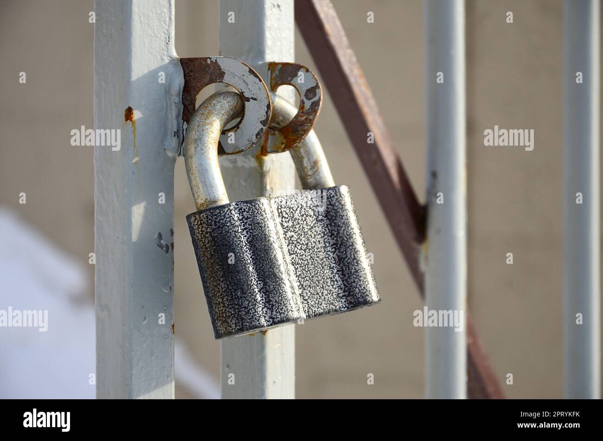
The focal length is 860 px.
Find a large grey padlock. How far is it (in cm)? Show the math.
Location: (234, 236)
Edge pixels: (200, 106), (259, 330)
Size in the image = sqrt((259 - 200)^2 + (330 - 106)^2) = 232 px
Real size ≈ 8.7 cm
Distance = focal length * real size / size in the image = 860 * 8.7 / 232 = 32.2 cm
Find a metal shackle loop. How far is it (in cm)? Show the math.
Location: (209, 147)
Edge pixels: (199, 208), (217, 92)
Size in the image = sqrt((217 - 199)^2 + (208 - 92)^2) = 117 px
Real size ≈ 4.6 cm
Distance = focal length * real size / size in the image = 860 * 4.6 / 117 = 33.8 cm
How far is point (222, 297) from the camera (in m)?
0.325
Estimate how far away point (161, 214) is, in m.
0.343
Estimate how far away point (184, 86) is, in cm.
35.0
